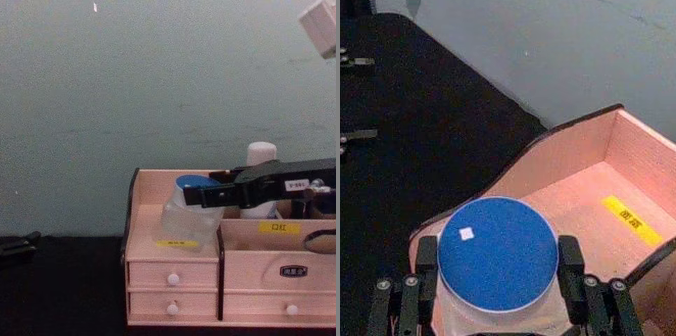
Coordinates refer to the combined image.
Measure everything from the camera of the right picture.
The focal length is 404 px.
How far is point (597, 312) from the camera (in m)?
0.13
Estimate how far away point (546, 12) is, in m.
0.47
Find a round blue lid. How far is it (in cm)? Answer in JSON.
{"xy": [496, 255], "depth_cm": 15.1}
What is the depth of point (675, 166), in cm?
28.4
